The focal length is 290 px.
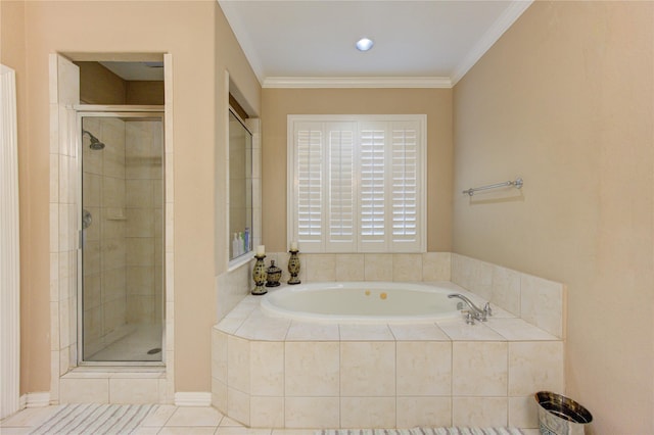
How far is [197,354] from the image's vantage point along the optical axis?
168 centimetres

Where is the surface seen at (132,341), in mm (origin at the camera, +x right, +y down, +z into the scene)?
(-1391, 887, 2064)

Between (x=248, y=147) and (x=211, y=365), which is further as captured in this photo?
(x=248, y=147)

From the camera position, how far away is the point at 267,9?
5.98ft

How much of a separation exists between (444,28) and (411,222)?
1.56 metres

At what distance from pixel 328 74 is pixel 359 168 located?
2.95 ft

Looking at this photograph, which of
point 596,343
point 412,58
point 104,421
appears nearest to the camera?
point 596,343

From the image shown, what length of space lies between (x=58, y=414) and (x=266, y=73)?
2761mm

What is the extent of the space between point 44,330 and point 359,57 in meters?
2.81

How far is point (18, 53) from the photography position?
1637 mm

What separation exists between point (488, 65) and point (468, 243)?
54.1 inches

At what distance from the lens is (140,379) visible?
168 centimetres

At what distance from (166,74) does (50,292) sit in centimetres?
144

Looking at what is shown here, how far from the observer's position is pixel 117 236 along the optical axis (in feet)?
7.30

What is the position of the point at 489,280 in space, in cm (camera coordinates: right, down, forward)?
(118, 45, 209)

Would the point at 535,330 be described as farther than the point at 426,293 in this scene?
No

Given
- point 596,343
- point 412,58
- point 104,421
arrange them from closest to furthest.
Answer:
1. point 596,343
2. point 104,421
3. point 412,58

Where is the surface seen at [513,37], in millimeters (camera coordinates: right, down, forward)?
(1179, -1140, 1826)

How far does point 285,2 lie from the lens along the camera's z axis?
176 centimetres

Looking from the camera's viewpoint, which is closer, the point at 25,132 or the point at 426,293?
the point at 25,132

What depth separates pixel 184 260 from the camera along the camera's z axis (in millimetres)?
1683

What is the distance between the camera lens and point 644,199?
1071 mm

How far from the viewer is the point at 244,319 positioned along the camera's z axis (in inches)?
71.4
